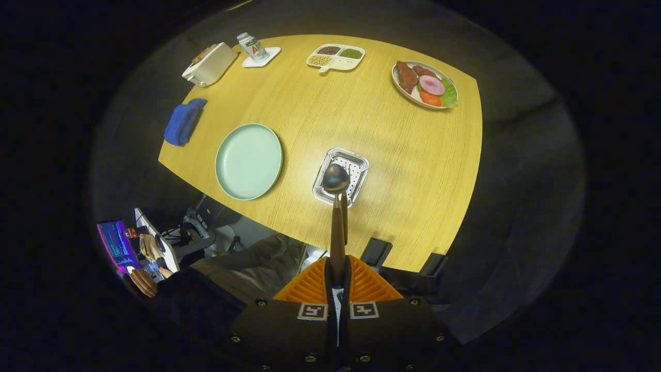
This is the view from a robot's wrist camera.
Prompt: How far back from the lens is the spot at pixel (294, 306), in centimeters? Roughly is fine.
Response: Approximately 6 cm.

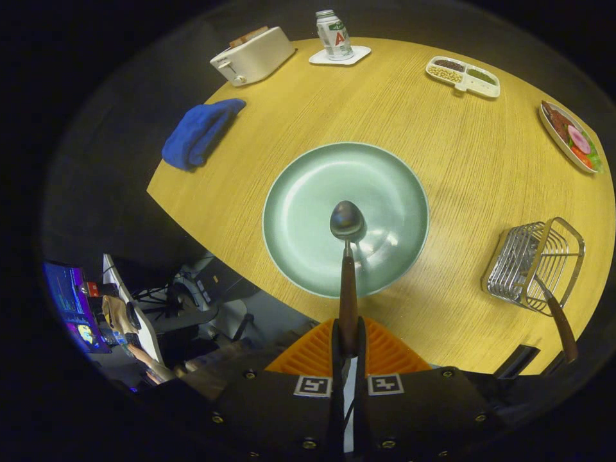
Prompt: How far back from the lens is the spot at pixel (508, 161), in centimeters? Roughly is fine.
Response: Approximately 19 cm.

